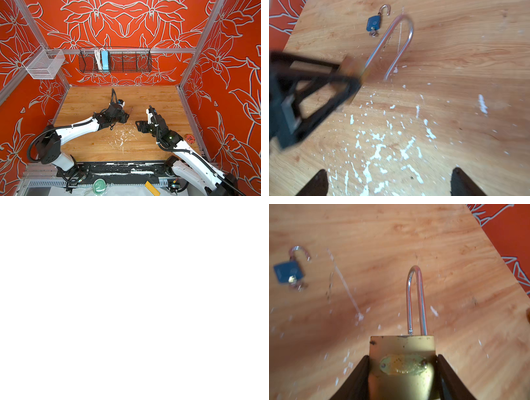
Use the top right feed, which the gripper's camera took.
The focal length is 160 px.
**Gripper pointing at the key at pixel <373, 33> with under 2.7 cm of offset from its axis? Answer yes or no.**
no

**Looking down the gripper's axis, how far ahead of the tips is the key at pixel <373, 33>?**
roughly 37.1 cm

